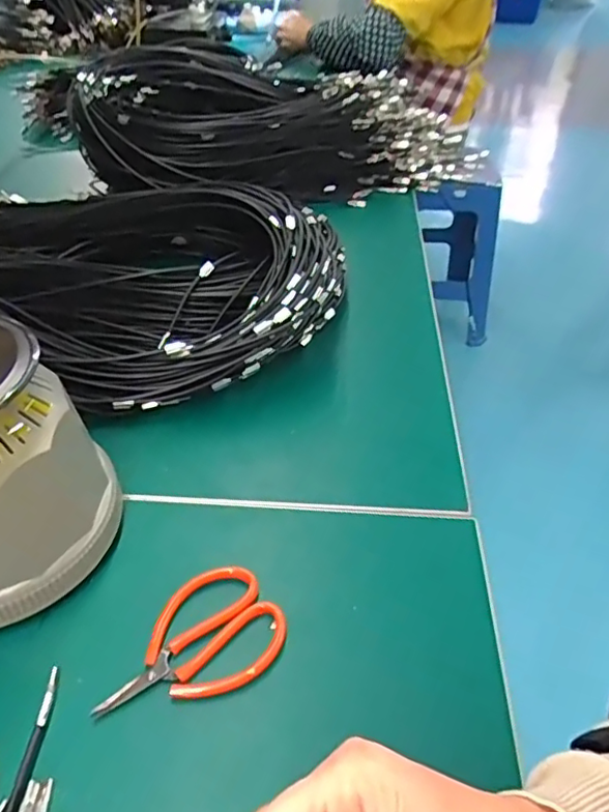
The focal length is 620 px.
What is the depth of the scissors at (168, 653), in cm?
36.7
